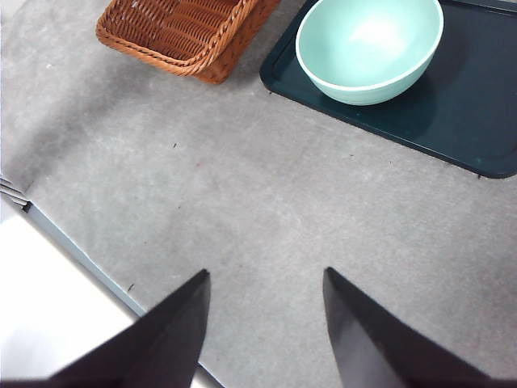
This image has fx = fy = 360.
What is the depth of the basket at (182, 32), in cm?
41.8
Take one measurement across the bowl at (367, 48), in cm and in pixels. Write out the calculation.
Actual span ≈ 11.1 cm
Edge pixels: (296, 52), (434, 52)
Span in pixels = 434 − 296 = 138 px
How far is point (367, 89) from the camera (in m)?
0.283
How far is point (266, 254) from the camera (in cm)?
32.7
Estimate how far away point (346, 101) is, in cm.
31.7
